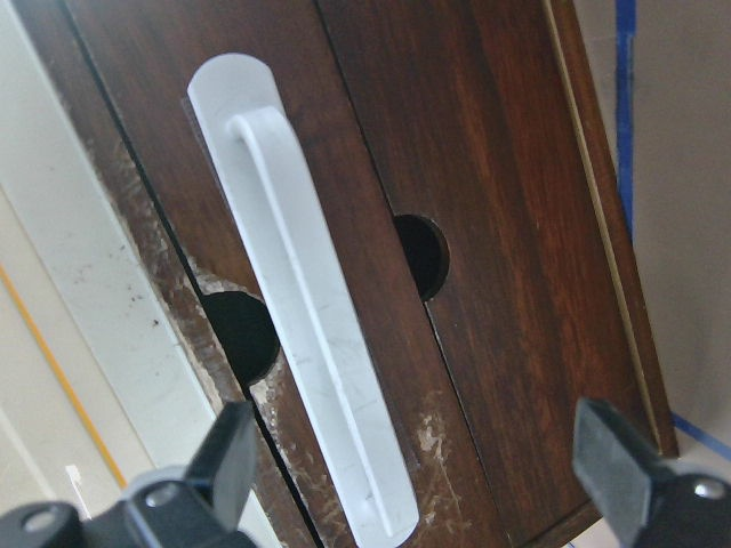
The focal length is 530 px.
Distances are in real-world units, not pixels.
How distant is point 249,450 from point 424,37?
166 millimetres

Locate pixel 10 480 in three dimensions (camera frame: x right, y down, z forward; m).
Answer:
(-0.126, 0.072, 0.184)

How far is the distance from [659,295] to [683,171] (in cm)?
6.7

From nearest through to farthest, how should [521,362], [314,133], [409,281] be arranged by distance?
[314,133] → [409,281] → [521,362]

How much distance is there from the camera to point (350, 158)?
0.678ft

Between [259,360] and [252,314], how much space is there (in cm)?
1.9

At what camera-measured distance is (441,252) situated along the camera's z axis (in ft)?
0.74

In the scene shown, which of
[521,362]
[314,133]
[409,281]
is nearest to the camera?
[314,133]

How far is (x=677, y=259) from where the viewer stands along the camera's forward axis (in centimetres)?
24.1

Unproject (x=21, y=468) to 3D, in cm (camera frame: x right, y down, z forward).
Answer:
(-12.3, 6.8, 18.5)

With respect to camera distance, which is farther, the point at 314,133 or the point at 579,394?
the point at 579,394

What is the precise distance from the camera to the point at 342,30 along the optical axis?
0.20 meters

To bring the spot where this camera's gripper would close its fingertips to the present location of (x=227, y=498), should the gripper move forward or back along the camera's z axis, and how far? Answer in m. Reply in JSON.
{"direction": "back", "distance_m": 0.043}

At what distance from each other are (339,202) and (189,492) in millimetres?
130

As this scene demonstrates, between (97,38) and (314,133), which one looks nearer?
(97,38)

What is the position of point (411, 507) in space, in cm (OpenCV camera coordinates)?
(1.3, 8.6, 19.5)

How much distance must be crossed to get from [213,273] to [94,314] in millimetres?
43

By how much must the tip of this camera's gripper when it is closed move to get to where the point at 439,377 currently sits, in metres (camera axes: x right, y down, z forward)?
(0.016, 0.007, 0.072)

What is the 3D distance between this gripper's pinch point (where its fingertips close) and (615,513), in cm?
6.0

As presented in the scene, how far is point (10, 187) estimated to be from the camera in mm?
173

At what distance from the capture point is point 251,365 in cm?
20.7

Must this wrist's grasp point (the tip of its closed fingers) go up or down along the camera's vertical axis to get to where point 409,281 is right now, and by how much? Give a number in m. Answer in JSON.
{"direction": "up", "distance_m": 0.035}

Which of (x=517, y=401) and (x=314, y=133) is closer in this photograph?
(x=314, y=133)

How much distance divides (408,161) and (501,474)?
151 millimetres

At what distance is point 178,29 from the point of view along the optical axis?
0.587 ft

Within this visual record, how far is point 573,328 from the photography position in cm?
25.5

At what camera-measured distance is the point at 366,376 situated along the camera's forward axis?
18.1cm
